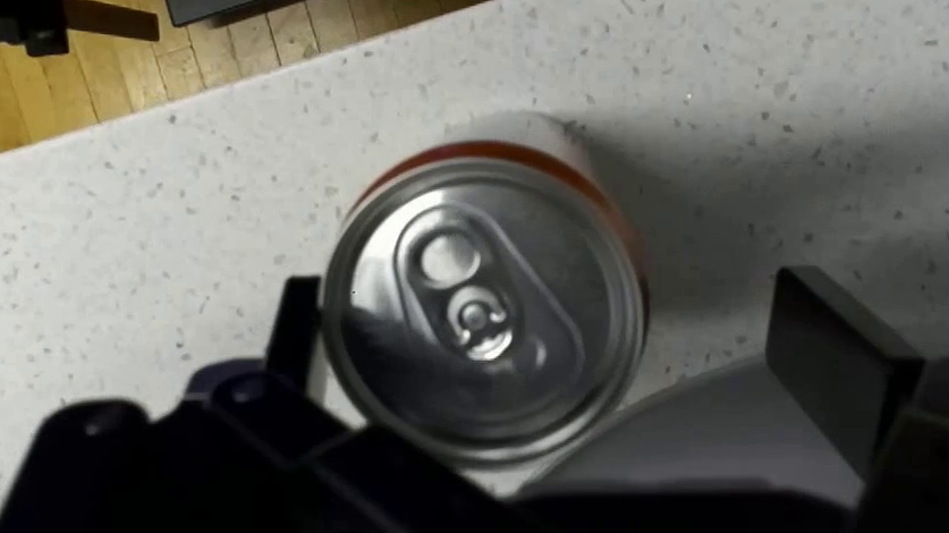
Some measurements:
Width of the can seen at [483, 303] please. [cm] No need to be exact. 6
